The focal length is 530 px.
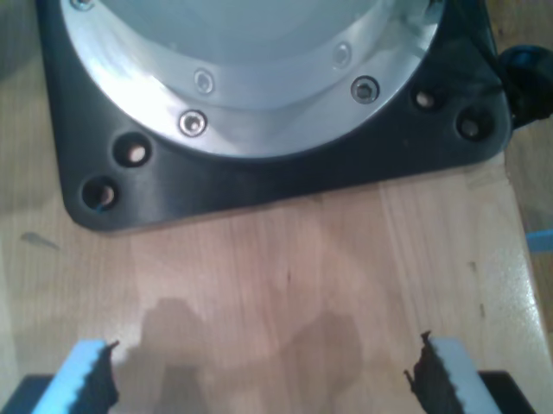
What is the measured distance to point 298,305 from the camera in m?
0.171

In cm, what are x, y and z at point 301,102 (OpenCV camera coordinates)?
(0.6, -2.7, 13.2)

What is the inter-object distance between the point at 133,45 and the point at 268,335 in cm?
9.7

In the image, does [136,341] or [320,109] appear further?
[136,341]

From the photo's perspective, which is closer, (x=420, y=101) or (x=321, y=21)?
(x=321, y=21)

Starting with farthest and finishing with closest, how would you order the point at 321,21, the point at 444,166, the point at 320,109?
the point at 444,166, the point at 320,109, the point at 321,21

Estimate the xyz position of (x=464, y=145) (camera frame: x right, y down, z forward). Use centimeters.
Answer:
(6.0, -2.1, 16.9)

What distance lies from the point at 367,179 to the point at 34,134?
11.2 cm

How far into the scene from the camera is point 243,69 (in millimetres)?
108

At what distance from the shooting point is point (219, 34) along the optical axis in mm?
93

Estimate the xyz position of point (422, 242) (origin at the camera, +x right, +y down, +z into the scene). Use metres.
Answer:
(0.047, 0.010, 0.171)

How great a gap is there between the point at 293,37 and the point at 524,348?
0.128 metres

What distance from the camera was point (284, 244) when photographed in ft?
0.566

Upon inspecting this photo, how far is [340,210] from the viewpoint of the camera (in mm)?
173

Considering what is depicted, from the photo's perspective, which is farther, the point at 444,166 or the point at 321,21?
the point at 444,166

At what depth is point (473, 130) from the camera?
0.566 ft

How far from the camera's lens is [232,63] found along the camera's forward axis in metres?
0.106

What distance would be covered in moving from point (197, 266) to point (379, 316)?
61 millimetres

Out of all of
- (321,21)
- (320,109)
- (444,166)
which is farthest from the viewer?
(444,166)

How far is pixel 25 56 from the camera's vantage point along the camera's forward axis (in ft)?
0.593

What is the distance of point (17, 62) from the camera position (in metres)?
0.181

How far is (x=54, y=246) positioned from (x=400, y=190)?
4.54 inches

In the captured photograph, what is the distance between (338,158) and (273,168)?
20 mm
